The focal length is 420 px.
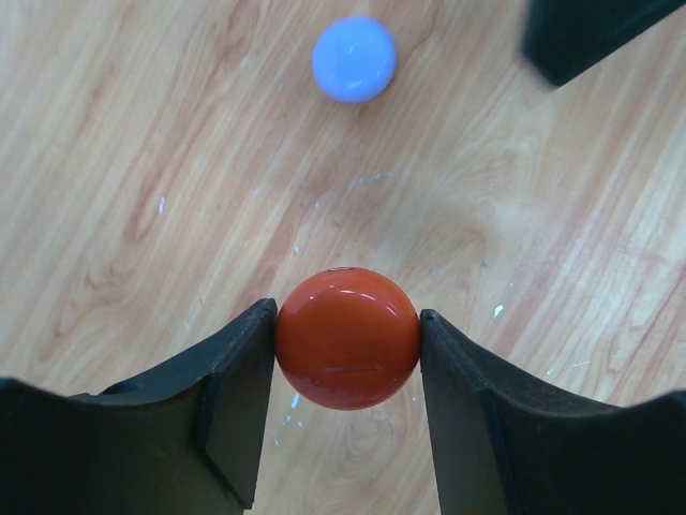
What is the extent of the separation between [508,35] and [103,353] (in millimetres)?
318

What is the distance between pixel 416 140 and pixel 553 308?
0.121 meters

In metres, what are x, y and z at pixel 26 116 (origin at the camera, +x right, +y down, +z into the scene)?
(-0.237, -0.106, 0.303)

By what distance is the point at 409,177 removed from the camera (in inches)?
9.58

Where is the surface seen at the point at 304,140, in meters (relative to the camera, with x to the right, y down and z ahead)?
(-0.028, -0.075, 0.258)

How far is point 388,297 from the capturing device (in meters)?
0.131

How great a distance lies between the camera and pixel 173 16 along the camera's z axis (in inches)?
11.30

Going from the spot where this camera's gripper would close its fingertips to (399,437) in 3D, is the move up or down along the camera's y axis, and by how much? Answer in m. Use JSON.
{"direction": "down", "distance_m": 0.078}

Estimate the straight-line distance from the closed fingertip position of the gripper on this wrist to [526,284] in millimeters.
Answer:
122

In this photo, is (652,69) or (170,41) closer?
(652,69)

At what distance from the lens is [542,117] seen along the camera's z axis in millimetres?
232

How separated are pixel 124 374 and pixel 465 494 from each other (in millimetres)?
246

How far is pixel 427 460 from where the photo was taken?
22.5 centimetres

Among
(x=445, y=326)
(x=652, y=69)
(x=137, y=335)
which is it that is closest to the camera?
(x=445, y=326)

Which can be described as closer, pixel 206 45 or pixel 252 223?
pixel 252 223

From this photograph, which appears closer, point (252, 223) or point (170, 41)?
point (252, 223)

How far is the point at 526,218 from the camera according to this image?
8.99 inches

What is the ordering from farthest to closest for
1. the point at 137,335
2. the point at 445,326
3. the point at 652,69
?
the point at 137,335, the point at 652,69, the point at 445,326

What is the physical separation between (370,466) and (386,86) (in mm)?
220

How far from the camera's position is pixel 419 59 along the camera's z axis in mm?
250

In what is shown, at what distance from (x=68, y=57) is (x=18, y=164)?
0.086 m

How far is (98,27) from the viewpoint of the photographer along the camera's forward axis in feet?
0.979

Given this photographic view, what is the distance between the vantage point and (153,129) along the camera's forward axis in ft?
0.920

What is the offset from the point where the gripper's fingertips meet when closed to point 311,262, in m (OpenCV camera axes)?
(-0.022, -0.018, 0.100)

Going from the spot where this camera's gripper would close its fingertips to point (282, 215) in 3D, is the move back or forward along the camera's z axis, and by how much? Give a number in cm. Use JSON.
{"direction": "forward", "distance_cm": 10.7}

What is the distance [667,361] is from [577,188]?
3.87 inches

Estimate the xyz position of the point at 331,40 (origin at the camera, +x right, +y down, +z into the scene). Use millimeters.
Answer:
(-10, -127, 240)
